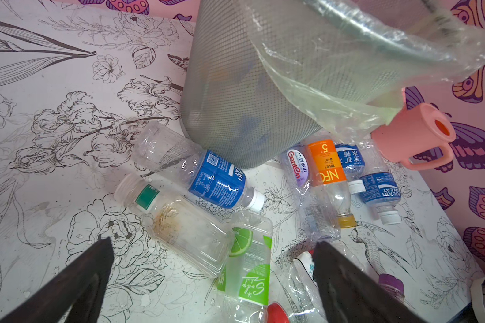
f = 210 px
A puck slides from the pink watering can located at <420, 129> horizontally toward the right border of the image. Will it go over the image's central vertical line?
No
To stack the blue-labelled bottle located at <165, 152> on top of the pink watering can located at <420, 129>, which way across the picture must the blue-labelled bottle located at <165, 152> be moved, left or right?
Right
